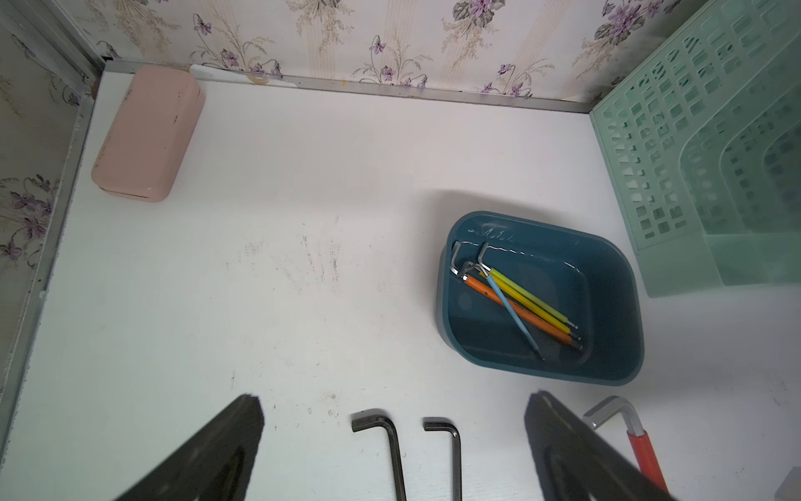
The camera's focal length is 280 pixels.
Find the distance between the pink case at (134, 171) and the camera.
(A) 31.9 cm (B) 61.6 cm
Answer:
A
How do I reposition the tool tip sideways and up or down so it's aimed at the pink case?
(A) right 29.6 cm and up 1.6 cm (B) left 29.6 cm and up 1.6 cm
Answer:
B
